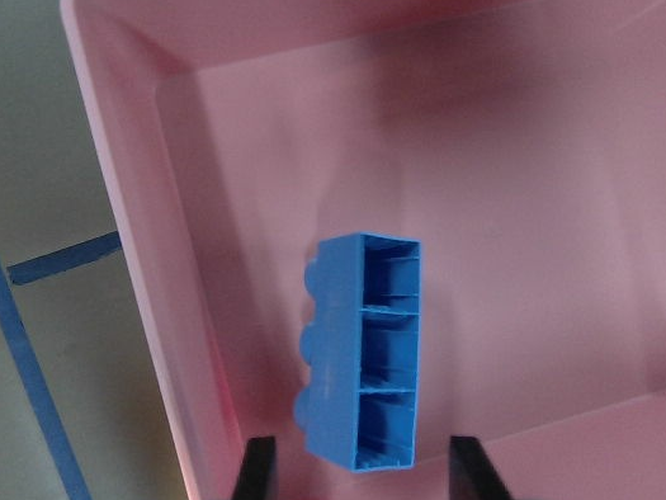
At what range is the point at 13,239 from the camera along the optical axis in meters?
0.283

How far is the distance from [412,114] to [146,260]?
172 mm

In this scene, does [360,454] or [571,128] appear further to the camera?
[571,128]

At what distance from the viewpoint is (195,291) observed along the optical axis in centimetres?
27.8

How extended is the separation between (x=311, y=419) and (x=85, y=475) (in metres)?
0.120

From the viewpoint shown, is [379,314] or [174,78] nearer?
[379,314]

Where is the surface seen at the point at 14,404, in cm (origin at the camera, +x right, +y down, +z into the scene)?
(-15.6, 7.6, 28.6)

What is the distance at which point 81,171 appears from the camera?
0.286 metres

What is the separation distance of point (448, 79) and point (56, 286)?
0.731 ft

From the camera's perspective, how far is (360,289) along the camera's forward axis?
25.2cm

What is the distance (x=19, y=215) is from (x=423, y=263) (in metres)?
0.202

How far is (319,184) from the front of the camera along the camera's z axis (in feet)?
0.972

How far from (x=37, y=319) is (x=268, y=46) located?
17.4cm

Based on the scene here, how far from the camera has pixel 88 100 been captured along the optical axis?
0.555 feet

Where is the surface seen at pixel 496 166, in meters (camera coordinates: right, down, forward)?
(0.086, -0.044, 0.308)

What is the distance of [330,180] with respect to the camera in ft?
0.974

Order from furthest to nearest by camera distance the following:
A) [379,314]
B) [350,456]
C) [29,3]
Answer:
[29,3] → [379,314] → [350,456]

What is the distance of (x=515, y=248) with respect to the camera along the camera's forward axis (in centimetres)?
31.2

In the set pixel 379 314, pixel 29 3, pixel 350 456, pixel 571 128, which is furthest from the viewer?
pixel 571 128

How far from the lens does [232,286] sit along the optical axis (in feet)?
0.960

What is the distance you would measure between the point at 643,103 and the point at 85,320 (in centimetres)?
31.3

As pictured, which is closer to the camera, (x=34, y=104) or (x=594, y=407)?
(x=34, y=104)

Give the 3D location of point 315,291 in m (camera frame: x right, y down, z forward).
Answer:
(-0.009, 0.020, 0.285)
